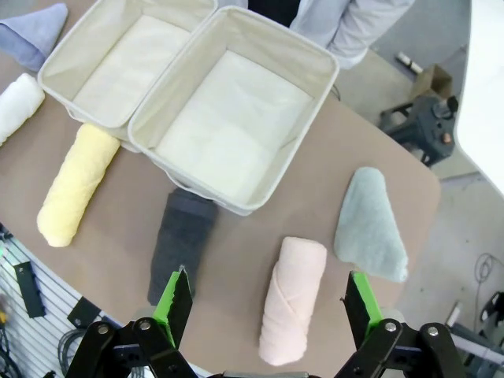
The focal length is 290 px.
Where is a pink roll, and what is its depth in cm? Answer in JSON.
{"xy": [298, 271], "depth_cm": 44.4}
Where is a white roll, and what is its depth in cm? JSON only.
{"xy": [21, 98], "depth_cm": 41.3}
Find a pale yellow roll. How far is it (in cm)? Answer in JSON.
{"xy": [93, 150], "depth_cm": 41.9}
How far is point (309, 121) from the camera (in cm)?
38.4
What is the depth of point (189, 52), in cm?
39.4
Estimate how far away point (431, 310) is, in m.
1.500
